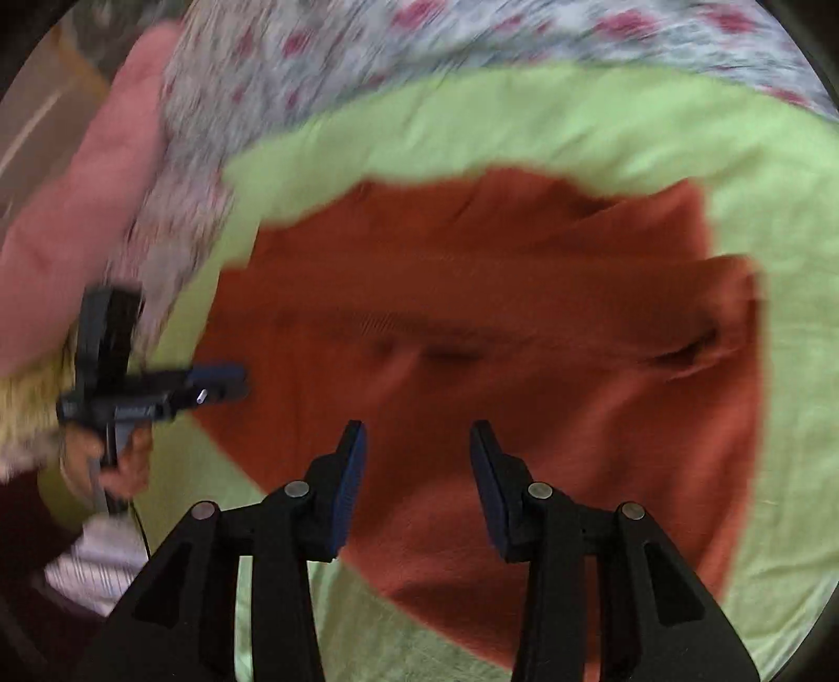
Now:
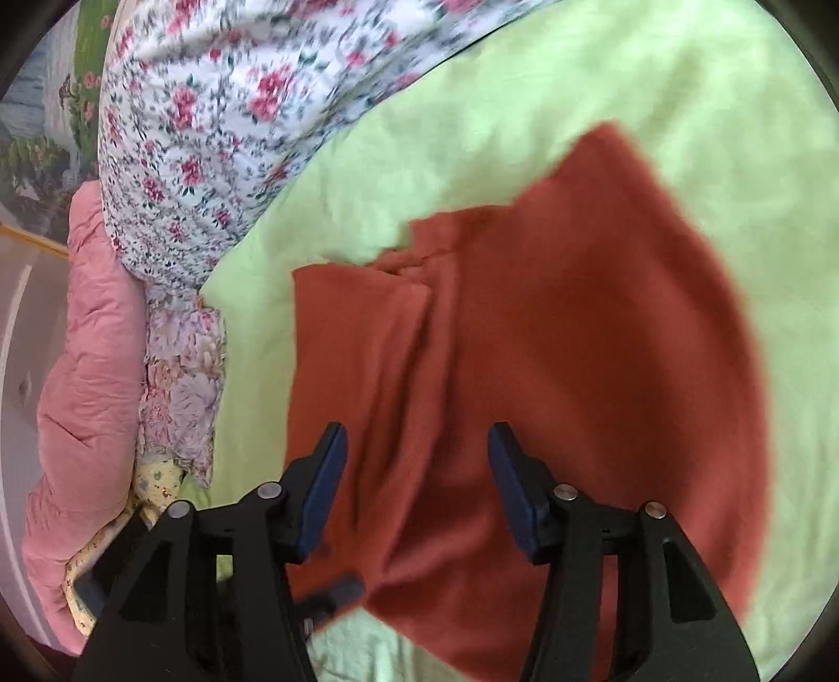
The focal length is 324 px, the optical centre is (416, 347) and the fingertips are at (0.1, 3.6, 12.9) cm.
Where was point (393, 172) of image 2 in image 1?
[487, 123]
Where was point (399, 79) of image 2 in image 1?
[531, 56]
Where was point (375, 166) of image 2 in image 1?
[473, 111]
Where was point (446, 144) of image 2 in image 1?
[545, 122]
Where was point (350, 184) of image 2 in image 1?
[441, 117]
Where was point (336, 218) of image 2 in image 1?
[410, 142]
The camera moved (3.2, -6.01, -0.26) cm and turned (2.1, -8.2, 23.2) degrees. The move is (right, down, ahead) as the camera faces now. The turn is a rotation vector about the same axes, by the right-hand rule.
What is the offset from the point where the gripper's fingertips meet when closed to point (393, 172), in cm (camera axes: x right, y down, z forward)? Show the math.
Match in image 1: (487, 123)
Lens distortion: too large to triangulate
Estimated depth: about 23.0 cm
Right of the camera: about -1.8 cm
Down from the camera: about -13.9 cm
From the fingertips = (right, down, depth) - fingertips = (-1.8, -13.9, 23.0) - (0.1, 3.6, 12.9) = (-1.9, -17.5, 10.1) cm
Between the fingers? no
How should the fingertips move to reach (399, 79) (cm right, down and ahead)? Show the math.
Match in image 1: (531, 56)
Lens distortion: large, but it has little effect on this depth
Corrected for the turn = (531, 56) rotated by (-2.1, 8.2, -23.2) degrees = (454, 37)
Disparity in x = 454 - 399 = 55 px
Pixels from centre = 454 - 416 = 38 px
Depth = (focal length * move right - pixels from centre * move ahead) / disparity = (324 * 3.2 - 38 * (-0.26)) / 55 = (1036.8 - (-9.88)) / 55 = 1046.68 / 55 = 19.0 cm
Right of the camera: about -1.3 cm
Down from the camera: about -21.1 cm
From the fingertips = (right, down, depth) - fingertips = (-1.3, -21.1, 19.0) - (0.1, 3.6, 12.9) = (-1.4, -24.7, 6.1) cm
Between the fingers? no
